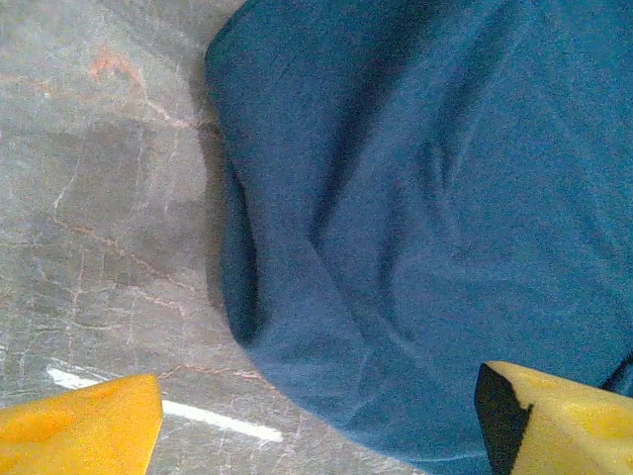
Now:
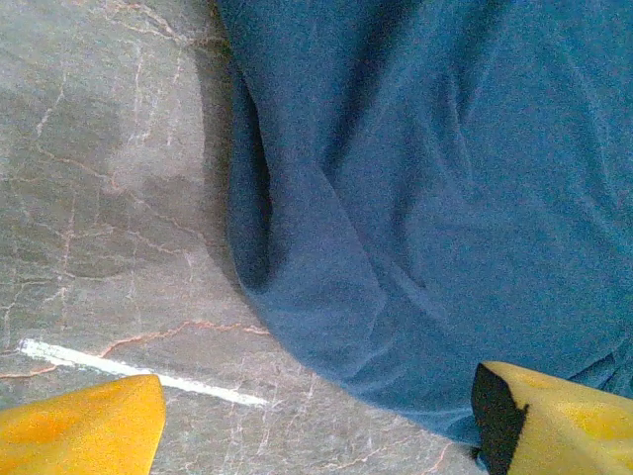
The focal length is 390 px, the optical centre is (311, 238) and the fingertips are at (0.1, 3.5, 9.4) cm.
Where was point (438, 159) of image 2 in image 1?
[423, 220]
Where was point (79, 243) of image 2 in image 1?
[86, 298]
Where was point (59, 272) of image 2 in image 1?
[68, 323]
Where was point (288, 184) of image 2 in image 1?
[272, 255]
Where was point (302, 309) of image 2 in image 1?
[287, 361]
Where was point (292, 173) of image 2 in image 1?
[276, 245]
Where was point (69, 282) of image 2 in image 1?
[76, 331]
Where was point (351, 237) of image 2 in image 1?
[334, 295]
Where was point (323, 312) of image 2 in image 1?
[309, 364]
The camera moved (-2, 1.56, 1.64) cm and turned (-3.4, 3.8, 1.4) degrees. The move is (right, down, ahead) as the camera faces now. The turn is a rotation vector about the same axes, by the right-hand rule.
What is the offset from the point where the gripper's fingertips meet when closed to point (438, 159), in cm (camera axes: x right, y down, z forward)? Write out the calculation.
Same point in image 1: (423, 220)
Lens distortion: small
With the camera's turn undone = (423, 220) rotated by (3.4, -3.8, -1.4) degrees = (395, 195)
Shift in x = 395 - 438 = -43 px
Pixels from centre = 395 - 311 = 84 px
Depth = (focal length × move right - pixels from centre × move ahead) / shift = (390 × (-2) - 84 × 1.64) / (-43) = (-780 - 137.76) / (-43) = -917.76 / (-43) = 21.3 cm
Right of the camera = (x - centre x) × depth / focal length = (438 - 311) × 21.3 / 390 = 6.9 cm
Down from the camera = (y - centre y) × depth / focal length = (159 - 238) × 21.3 / 390 = -4.3 cm
Offset = (right, down, depth) - fingertips = (6.9, -4.3, 21.3) - (0.1, 3.5, 9.4) = (6.8, -7.8, 11.9) cm
Would the fingertips close on that exact spot? no
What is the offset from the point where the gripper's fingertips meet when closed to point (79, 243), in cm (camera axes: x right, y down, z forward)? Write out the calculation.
Same point in image 1: (86, 298)
Lens distortion: small
With the camera's turn undone = (86, 298) rotated by (3.4, -3.8, -1.4) degrees = (53, 282)
Shift in y = 282 - 243 = 39 px
Pixels from centre = 282 - 238 = 44 px
Depth = (focal length × move down - pixels from centre × move ahead) / shift = (390 × 1.56 - 44 × 1.64) / 39 = (608.4 - 72.16) / 39 = 536.24 / 39 = 13.7 cm
Right of the camera = (x - centre x) × depth / focal length = (79 - 311) × 13.7 / 390 = -8.1 cm
Down from the camera = (y - centre y) × depth / focal length = (243 - 238) × 13.7 / 390 = 0.2 cm
Offset = (right, down, depth) - fingertips = (-8.1, 0.2, 13.7) - (0.1, 3.5, 9.4) = (-8.2, -3.3, 4.3) cm
Would the fingertips close on that exact spot? no
